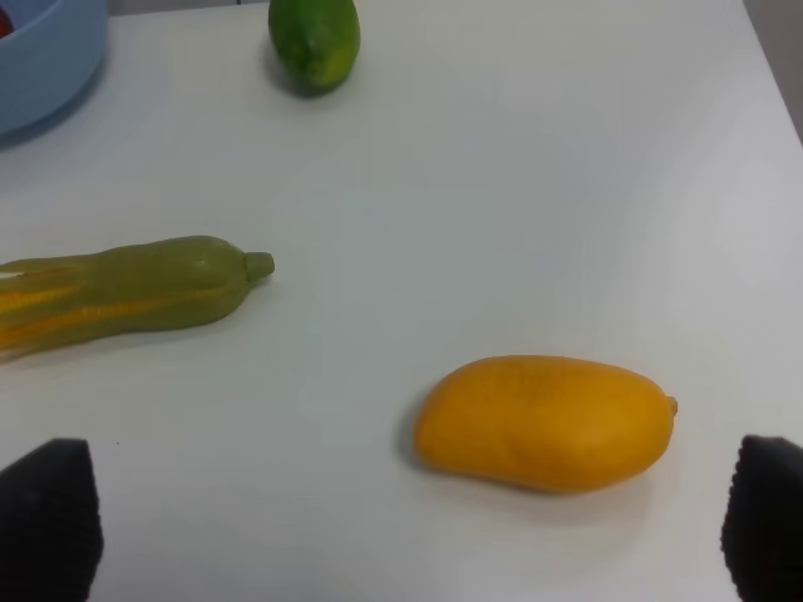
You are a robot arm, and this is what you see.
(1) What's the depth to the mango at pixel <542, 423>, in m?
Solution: approximately 0.337 m
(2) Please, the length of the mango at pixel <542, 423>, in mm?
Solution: approximately 114 mm
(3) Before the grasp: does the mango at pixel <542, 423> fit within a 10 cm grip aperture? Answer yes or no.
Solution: yes
